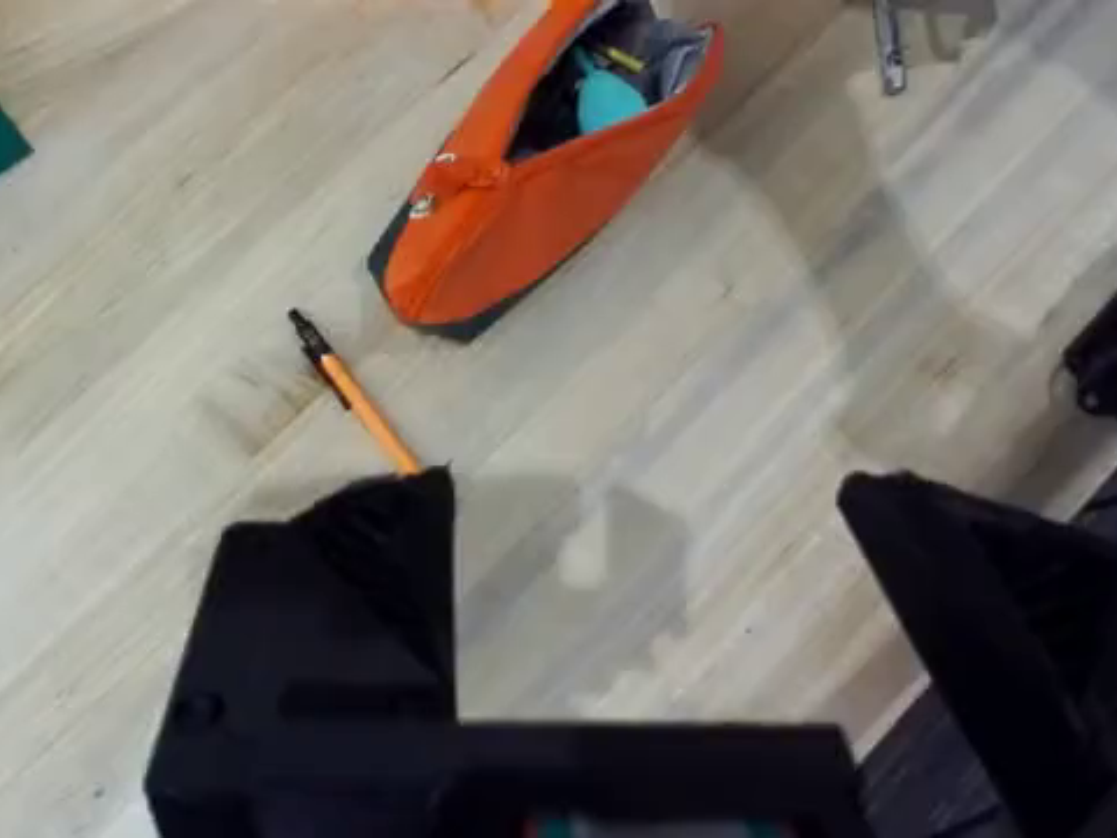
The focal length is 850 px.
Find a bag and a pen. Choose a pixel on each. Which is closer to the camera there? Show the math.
Bag: at (527, 182), depth ≈ 40.8 cm
Pen: at (315, 348), depth ≈ 47.3 cm
Depths: 40.8 < 47.3
Answer: bag
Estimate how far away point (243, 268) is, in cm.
48.5
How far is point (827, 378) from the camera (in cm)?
50.1
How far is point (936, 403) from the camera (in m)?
0.504
